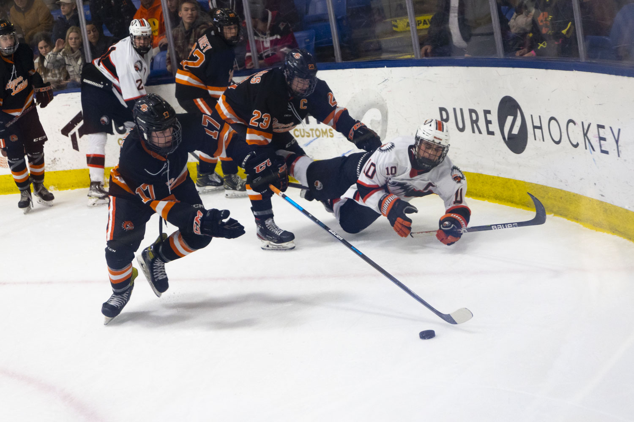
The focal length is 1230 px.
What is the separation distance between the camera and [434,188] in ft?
22.7

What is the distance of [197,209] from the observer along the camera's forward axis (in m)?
5.61

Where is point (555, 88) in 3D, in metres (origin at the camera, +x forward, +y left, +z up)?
(6.96, -1.35, 0.70)

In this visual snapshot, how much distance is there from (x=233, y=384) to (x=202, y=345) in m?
0.73

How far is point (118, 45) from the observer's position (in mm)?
9656

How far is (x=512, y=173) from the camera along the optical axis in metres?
7.92

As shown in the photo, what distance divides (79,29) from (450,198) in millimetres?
5582

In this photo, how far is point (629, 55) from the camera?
597cm

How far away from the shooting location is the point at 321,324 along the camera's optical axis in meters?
5.42

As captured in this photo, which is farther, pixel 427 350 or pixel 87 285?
pixel 87 285

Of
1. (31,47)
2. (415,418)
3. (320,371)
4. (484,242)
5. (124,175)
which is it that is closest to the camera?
(415,418)

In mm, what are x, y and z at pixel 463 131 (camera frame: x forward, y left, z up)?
(8352, -998, 542)

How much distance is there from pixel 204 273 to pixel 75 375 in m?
2.04

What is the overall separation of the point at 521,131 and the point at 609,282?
2.34 m

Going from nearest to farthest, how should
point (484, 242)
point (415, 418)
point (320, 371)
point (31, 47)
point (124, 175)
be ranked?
1. point (415, 418)
2. point (320, 371)
3. point (124, 175)
4. point (484, 242)
5. point (31, 47)

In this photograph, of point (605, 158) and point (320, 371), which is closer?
point (320, 371)

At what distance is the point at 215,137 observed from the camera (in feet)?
26.2

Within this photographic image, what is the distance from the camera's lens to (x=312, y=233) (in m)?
8.03

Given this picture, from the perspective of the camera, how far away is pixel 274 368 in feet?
15.7

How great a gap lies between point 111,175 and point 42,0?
595 centimetres

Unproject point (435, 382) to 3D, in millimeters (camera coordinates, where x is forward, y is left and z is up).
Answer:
(4277, -411, -600)

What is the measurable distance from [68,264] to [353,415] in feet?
13.7
